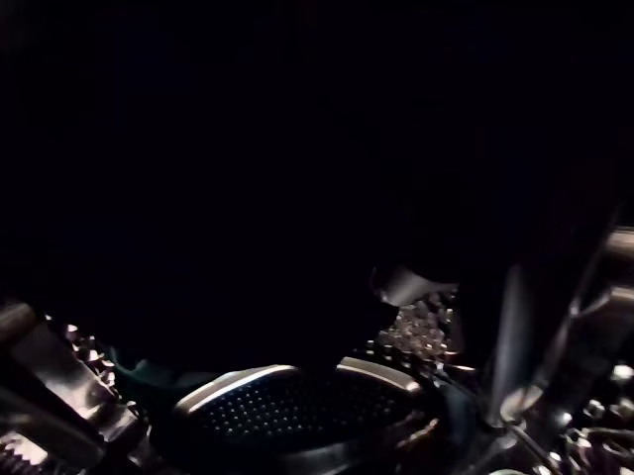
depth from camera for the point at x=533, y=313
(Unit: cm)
7.1cm
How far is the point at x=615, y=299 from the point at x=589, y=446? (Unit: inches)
2.2in
